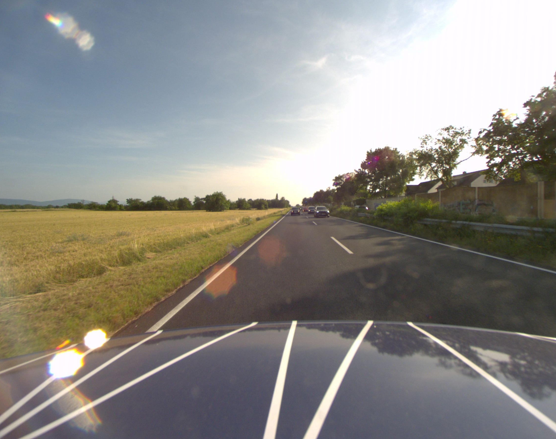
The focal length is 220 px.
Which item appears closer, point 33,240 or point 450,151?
point 33,240

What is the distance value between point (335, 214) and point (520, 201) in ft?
65.8

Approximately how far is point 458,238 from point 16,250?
20779 millimetres

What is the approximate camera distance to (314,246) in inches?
368

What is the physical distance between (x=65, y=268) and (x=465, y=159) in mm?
44042

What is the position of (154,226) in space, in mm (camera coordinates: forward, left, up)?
(24703, 12782, -705)

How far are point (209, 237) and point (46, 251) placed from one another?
859 cm

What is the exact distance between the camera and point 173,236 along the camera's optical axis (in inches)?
632

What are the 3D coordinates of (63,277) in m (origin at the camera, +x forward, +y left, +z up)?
(7.78, 6.74, -1.82)

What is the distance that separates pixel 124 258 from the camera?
10.1 m

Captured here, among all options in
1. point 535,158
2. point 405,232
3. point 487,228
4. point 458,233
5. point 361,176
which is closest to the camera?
point 487,228

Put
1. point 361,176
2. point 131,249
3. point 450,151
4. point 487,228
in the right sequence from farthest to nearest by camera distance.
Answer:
point 361,176 > point 450,151 > point 131,249 > point 487,228

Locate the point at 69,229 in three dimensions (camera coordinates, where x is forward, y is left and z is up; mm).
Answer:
(25035, 21382, -925)

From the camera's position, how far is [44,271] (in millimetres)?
8050

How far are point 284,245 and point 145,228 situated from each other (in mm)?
18168

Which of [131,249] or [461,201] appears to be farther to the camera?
[461,201]

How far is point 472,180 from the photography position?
47.8 meters

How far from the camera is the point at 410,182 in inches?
2313

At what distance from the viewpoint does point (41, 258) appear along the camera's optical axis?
981cm

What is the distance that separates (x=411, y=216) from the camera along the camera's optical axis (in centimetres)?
1197

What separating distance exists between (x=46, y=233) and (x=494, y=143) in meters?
44.7

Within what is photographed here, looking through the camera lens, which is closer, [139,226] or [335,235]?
[335,235]

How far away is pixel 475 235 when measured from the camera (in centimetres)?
820
